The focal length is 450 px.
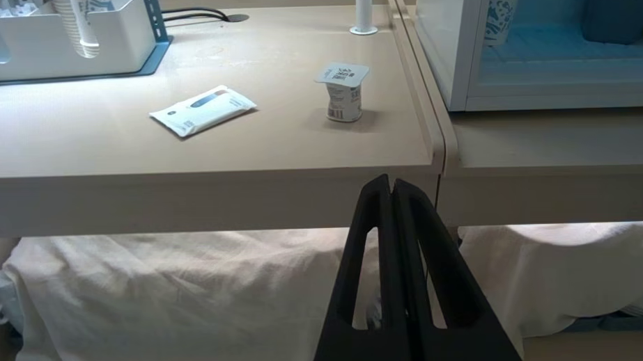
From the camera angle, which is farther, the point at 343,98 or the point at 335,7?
the point at 335,7

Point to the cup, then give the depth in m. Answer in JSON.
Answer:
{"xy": [344, 92], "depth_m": 0.606}

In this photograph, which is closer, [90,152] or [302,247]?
[90,152]

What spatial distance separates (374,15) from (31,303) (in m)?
0.904

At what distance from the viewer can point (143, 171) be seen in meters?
0.563

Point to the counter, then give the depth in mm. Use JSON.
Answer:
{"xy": [115, 144], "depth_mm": 619}

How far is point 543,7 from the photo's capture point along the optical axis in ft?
2.424

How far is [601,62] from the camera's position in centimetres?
62.7

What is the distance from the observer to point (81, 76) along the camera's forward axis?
2.675 feet

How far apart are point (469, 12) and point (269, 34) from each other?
511 mm

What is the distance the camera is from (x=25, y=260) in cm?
90.4

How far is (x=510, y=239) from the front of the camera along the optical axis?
2.662 ft

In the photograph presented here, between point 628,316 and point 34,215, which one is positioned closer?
point 34,215

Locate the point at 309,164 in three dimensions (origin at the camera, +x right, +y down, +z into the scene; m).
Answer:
(-0.013, -0.019, 0.553)

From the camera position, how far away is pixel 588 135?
57.3 cm

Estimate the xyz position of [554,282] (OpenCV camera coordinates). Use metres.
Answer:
(0.431, 0.188, 0.799)

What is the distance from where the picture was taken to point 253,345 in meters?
0.866

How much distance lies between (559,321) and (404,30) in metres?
0.639

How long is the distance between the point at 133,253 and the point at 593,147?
80.8cm
